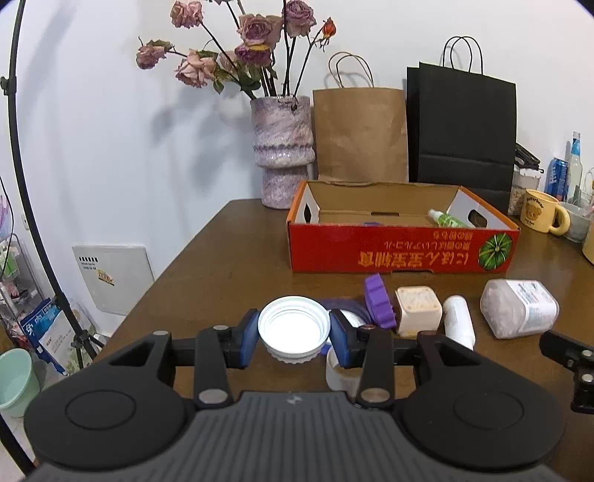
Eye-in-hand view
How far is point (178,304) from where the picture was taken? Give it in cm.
around 31.4 cm
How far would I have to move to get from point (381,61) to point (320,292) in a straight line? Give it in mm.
around 556 mm
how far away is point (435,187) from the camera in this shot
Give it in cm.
around 50.3 cm
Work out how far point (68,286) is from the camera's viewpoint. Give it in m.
around 1.001 m
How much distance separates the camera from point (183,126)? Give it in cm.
around 64.7 cm
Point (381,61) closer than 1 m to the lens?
yes
